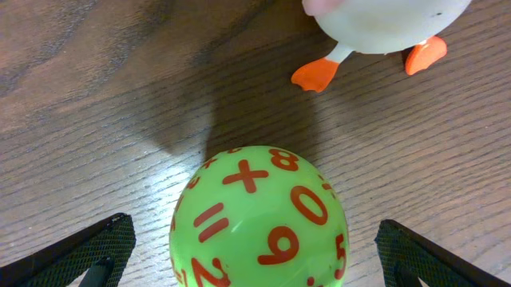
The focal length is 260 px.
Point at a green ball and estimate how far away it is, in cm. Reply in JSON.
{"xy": [259, 227], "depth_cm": 6.9}
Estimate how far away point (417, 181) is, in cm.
13.4
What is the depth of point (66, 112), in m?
0.117
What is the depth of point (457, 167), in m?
0.132
